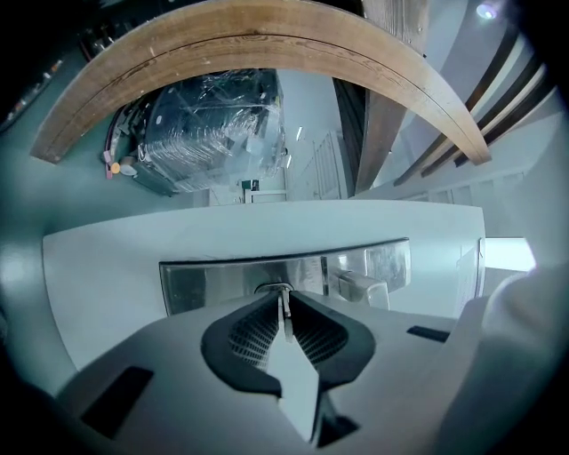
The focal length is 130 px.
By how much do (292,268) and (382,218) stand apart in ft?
0.471

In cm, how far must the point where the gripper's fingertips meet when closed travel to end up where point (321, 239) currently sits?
6.2

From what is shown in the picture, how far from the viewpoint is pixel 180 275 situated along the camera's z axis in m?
0.117

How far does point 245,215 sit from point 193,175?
928mm

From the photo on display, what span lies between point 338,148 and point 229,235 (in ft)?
9.687

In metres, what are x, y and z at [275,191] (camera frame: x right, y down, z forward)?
(-0.339, -1.266, 4.590)

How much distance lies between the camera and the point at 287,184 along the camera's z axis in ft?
14.970

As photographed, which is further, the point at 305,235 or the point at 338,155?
the point at 338,155

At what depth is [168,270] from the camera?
0.115 m

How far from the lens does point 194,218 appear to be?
13.1 centimetres

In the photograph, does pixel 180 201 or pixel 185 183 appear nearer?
pixel 185 183

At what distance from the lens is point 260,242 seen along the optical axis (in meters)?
0.136

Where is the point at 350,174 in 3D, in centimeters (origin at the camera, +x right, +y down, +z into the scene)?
(113.9, -92.0, 210.1)

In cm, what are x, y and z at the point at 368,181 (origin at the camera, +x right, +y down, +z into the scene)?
(99.6, -54.8, 140.5)

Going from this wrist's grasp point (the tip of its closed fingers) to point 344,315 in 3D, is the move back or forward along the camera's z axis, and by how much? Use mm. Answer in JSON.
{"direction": "back", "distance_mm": 48}

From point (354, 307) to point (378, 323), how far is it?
21mm

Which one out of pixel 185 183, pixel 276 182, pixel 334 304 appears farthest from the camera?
pixel 276 182

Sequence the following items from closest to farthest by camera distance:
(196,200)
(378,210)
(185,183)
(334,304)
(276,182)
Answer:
(334,304) → (378,210) → (185,183) → (196,200) → (276,182)

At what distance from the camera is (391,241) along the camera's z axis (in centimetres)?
15.6

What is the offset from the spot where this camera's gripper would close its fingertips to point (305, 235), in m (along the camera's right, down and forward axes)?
(0.014, -0.044, 0.034)

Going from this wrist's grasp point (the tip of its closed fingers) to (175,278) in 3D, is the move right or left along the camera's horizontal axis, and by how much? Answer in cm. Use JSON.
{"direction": "left", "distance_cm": 12.6}

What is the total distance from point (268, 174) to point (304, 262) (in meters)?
0.955

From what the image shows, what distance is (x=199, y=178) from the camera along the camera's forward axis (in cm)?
83.4

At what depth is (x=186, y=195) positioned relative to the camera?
5.104 feet

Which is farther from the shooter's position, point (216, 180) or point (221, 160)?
point (216, 180)

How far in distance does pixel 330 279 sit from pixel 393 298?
0.132 metres

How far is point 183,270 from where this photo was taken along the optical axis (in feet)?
0.387
